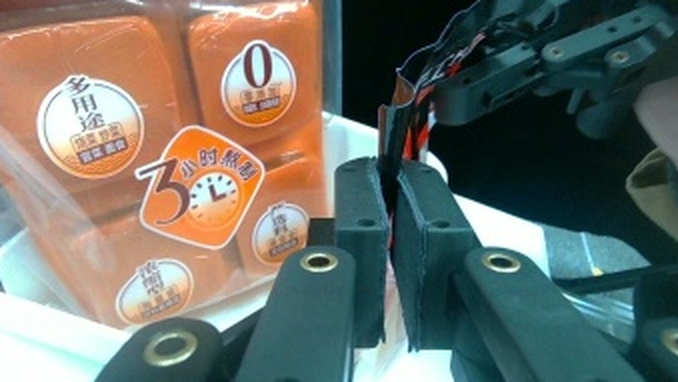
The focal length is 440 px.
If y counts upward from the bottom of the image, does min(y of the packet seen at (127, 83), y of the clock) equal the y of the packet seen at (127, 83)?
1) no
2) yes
1) no
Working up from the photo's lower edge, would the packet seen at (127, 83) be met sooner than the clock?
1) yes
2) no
2) no
